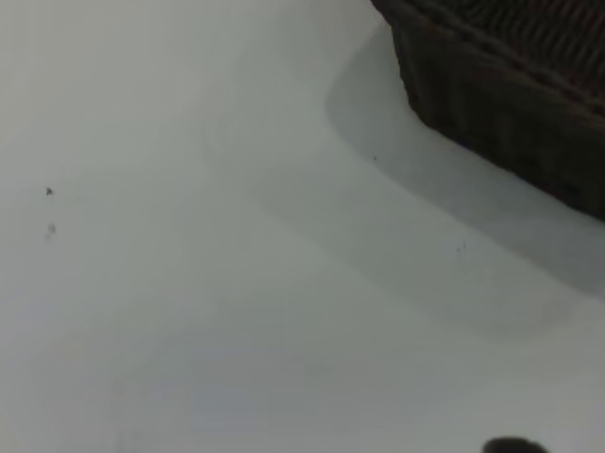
The photo places the point at (199, 421) at a depth of 17 inches.
The photo places the point at (478, 152) at a depth of 20 inches.
The photo places the point at (517, 224) at a depth of 19 inches.
